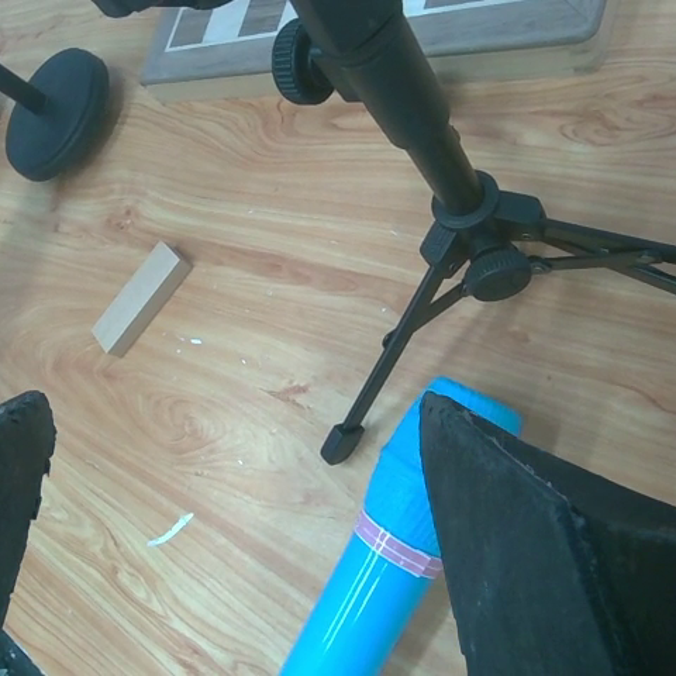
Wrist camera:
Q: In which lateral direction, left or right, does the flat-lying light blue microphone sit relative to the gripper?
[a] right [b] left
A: [a]
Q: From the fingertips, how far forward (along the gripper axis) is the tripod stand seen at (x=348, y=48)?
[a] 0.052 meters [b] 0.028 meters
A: [a]
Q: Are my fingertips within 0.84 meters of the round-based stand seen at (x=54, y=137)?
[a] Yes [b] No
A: [a]
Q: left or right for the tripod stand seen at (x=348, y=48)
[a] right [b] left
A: [a]
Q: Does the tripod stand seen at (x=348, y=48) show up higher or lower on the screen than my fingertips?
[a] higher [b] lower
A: [a]
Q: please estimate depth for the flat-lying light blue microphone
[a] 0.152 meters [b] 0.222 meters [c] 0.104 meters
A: [b]
